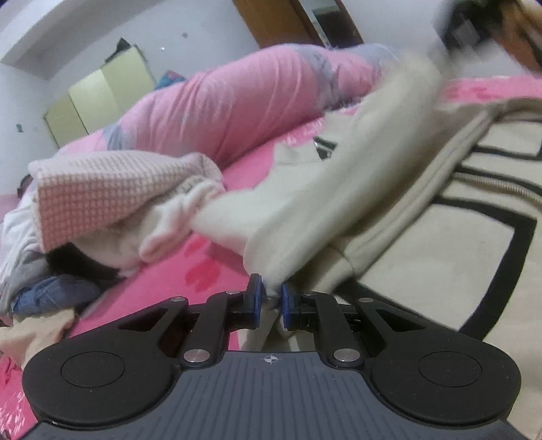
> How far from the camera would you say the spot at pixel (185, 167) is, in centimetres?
46.5
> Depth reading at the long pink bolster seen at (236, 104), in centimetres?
60.0
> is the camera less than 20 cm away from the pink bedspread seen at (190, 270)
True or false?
False.
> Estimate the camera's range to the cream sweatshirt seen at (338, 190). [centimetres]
15.5
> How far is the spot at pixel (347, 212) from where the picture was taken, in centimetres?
15.4
